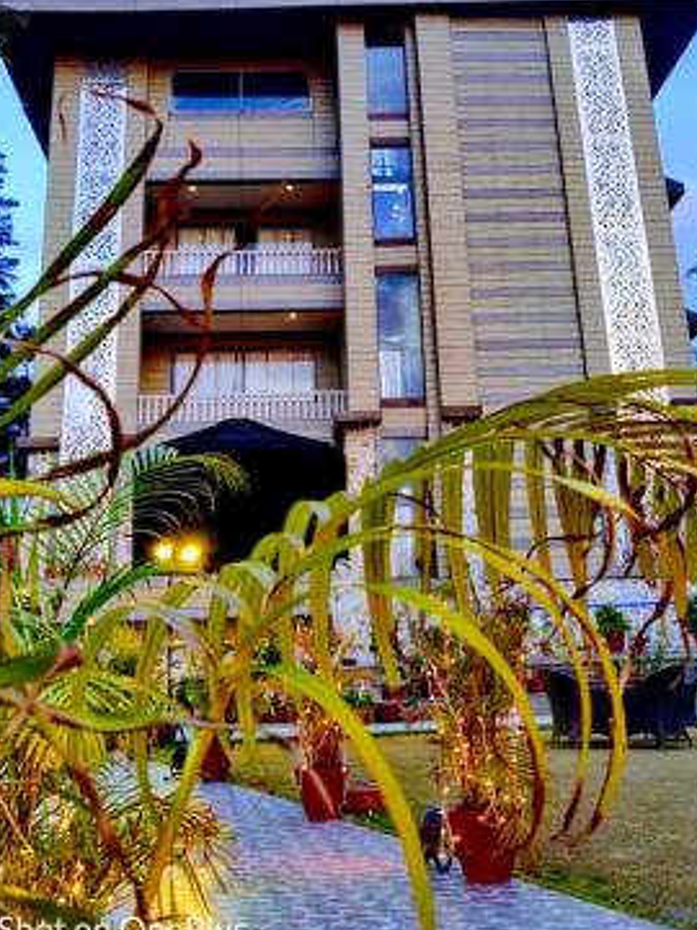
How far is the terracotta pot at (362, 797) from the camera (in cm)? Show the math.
Endpoints: (344, 806), (384, 806)
Physical size: about 25.2 cm
Apparent size = 384 - 344 = 40 px
Focal length: about 930 px
Distance = focal length * physical size / apparent size = 930 * 25.2 / 40 = 585.9 cm
